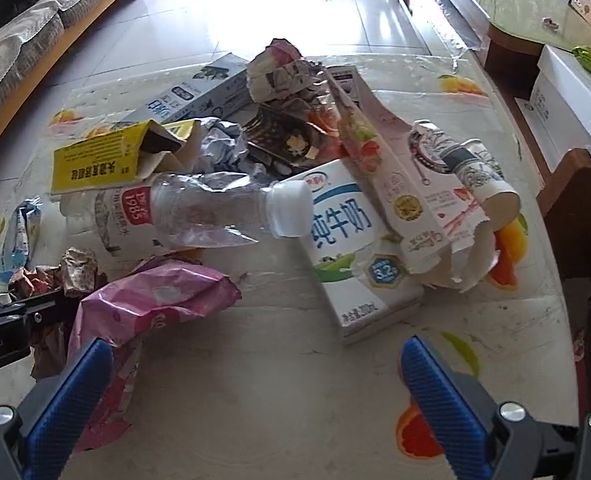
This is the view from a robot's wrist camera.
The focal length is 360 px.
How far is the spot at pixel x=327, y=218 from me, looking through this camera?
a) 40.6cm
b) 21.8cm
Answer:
b) 21.8cm
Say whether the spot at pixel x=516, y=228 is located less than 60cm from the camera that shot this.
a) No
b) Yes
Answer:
b) Yes
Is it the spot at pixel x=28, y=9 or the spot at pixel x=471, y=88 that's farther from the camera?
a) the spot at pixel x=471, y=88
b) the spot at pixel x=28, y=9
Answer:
b) the spot at pixel x=28, y=9
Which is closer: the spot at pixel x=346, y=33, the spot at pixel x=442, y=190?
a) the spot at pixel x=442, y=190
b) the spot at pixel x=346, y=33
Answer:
a) the spot at pixel x=442, y=190
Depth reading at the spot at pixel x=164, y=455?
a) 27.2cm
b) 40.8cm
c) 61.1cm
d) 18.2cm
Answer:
d) 18.2cm
